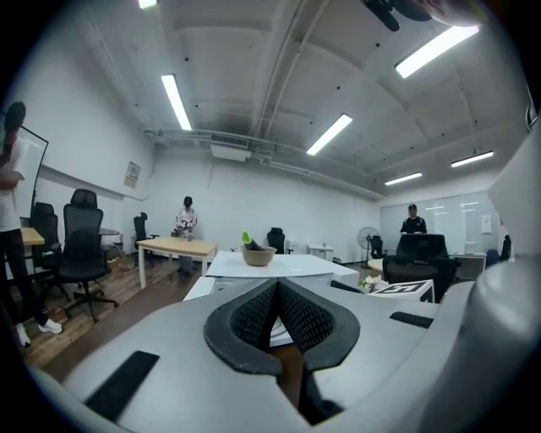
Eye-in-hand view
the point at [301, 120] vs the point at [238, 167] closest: the point at [301, 120]
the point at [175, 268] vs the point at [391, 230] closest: the point at [175, 268]
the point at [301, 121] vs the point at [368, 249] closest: the point at [301, 121]
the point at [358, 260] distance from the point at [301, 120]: 5.12 meters
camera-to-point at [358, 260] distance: 4.31 meters
